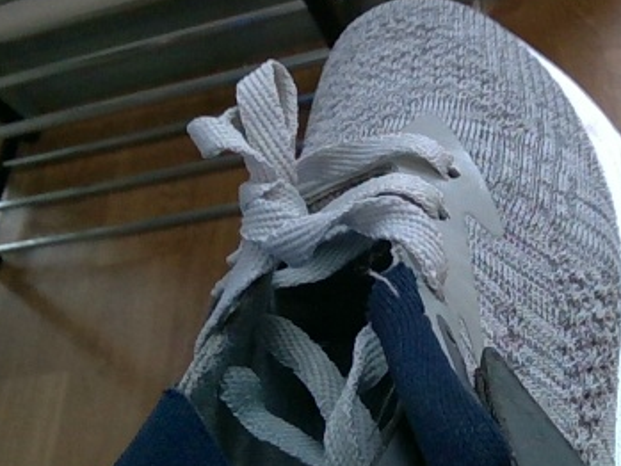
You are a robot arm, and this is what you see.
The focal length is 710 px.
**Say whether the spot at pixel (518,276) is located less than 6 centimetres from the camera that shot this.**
no

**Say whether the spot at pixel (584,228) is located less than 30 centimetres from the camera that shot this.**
yes

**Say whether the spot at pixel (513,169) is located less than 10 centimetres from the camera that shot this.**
no

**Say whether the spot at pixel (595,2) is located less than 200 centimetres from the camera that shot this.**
yes

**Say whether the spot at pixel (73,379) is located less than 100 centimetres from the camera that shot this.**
yes

